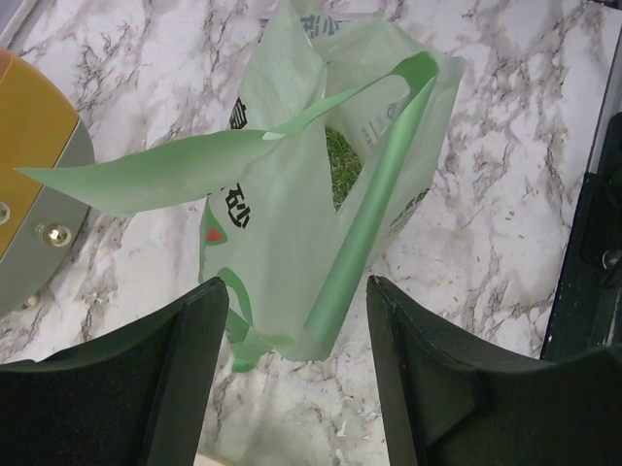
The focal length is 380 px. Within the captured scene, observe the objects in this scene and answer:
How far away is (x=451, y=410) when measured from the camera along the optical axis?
60 mm

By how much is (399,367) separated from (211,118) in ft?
1.41

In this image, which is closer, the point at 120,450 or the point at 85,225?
the point at 120,450

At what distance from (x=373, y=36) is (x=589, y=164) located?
0.36m

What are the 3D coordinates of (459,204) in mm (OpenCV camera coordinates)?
(168, -39, 443)

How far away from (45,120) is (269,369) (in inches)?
12.13

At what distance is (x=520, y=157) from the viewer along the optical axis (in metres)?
0.46

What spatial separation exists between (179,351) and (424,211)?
38.6 centimetres

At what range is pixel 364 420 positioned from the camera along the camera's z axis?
0.39m

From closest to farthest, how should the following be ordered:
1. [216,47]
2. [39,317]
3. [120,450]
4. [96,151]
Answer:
1. [120,450]
2. [39,317]
3. [96,151]
4. [216,47]

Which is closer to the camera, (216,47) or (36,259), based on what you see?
(36,259)

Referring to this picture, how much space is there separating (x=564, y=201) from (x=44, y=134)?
1.779 feet

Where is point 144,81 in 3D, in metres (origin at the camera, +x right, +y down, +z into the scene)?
(-0.210, -0.194, 0.465)

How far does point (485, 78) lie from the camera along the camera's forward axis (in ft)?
1.57

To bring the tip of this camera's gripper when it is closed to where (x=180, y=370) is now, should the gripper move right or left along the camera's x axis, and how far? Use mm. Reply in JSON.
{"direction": "left", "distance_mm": 26}

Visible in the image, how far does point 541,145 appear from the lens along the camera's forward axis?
461 mm

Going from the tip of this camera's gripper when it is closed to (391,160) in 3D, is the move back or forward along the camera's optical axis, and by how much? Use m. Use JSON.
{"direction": "back", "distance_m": 0.021}

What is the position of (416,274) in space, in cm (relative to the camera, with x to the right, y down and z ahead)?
(11.4, 4.0, 42.5)

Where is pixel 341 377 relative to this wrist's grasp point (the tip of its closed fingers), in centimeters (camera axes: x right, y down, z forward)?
(3.6, 12.8, 25.2)

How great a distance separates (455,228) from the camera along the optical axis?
43.7 centimetres

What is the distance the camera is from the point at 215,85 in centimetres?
46.6

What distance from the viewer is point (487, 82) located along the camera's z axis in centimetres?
47.7

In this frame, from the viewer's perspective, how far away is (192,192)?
187 mm

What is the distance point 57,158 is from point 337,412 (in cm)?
36.5

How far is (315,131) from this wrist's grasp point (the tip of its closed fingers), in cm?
6.6

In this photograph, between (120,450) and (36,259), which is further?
(36,259)

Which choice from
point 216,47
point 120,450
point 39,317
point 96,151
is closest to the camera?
point 120,450
